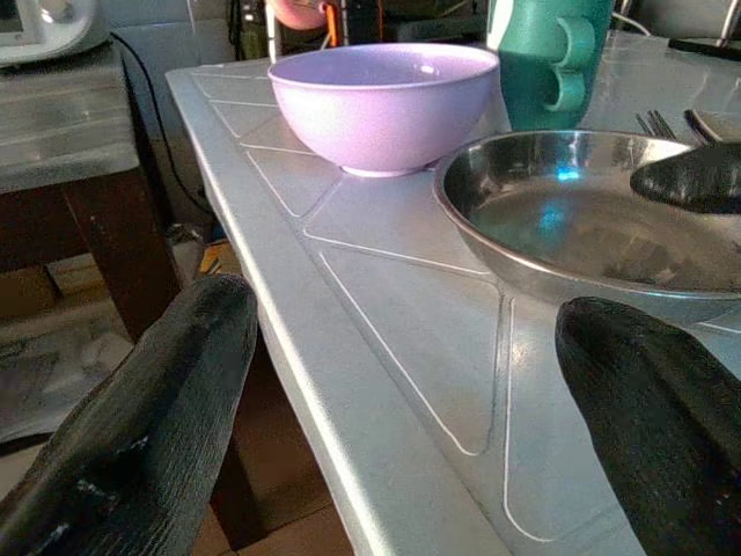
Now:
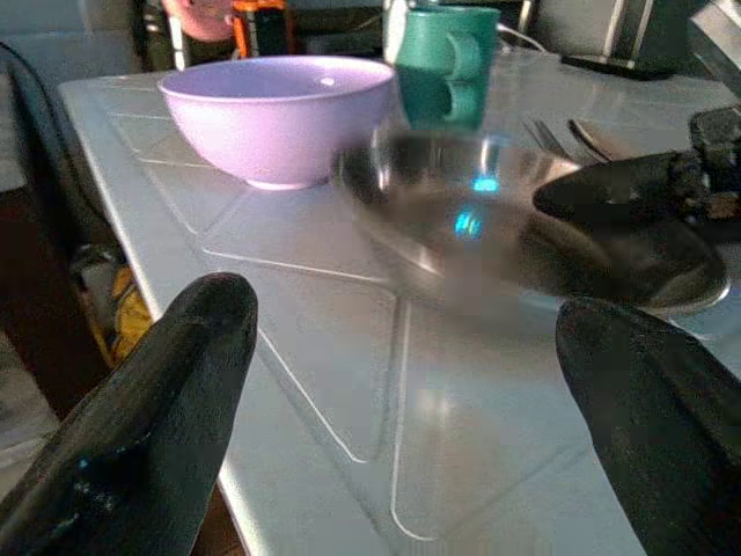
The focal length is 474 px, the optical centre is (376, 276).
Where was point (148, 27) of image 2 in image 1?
[244, 16]
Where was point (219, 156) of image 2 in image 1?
[319, 142]
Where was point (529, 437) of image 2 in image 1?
hidden
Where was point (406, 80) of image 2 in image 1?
[508, 67]
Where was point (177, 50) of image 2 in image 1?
[271, 38]
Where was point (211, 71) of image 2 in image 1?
[313, 58]
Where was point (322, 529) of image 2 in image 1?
[434, 517]
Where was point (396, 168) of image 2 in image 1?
[497, 158]
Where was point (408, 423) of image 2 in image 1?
[517, 420]
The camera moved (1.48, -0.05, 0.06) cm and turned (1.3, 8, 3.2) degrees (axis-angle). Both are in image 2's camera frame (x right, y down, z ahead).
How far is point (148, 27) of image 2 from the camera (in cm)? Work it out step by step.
Same point in image 1: (244, 16)
Lens distortion: small
Corrected for the turn = (244, 16) rotated by (-1.3, -8, -3.2) degrees = (157, 27)
Parallax in x = 157 - 148 = 9 px, too small to triangulate
Estimated depth ≈ 69.1 cm
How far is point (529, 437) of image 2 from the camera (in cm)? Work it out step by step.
Same point in image 1: hidden, so can't triangulate
Estimated depth ≈ 13.8 cm
